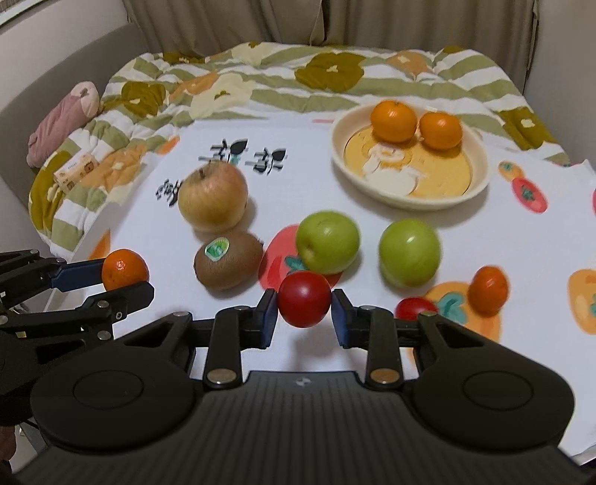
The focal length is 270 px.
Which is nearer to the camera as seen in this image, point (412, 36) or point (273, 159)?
point (273, 159)

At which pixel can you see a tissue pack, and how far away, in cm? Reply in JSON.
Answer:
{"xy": [75, 172], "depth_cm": 64.9}

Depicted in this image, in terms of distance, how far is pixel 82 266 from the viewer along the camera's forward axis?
0.14m

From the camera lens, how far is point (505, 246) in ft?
0.76

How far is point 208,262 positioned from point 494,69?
44.64 inches

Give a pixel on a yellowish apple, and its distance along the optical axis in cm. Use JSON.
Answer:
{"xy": [213, 196], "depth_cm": 23.9}

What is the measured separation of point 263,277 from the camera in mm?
247

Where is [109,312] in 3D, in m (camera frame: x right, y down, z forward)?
(-0.098, 0.043, 0.112)

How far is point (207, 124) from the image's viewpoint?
0.44m

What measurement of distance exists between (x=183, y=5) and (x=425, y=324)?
169.7 cm

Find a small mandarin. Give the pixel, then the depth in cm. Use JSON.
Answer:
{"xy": [488, 290], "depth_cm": 18.3}

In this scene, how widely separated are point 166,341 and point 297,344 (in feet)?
0.50

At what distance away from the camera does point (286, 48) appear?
1.01 metres

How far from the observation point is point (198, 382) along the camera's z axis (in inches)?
2.18

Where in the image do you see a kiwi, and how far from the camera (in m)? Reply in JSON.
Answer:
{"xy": [228, 261], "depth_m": 0.221}

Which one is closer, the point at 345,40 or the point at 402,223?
the point at 402,223

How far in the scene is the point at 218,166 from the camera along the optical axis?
0.25 metres

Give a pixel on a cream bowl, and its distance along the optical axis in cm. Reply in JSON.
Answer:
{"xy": [481, 179], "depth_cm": 25.4}

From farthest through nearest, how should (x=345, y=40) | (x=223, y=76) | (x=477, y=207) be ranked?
(x=345, y=40) > (x=223, y=76) > (x=477, y=207)

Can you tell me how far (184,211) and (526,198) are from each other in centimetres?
39.7

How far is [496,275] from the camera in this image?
0.604 ft

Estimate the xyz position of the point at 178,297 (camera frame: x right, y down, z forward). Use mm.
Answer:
(-116, 65, 242)

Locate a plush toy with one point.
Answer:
(63,123)
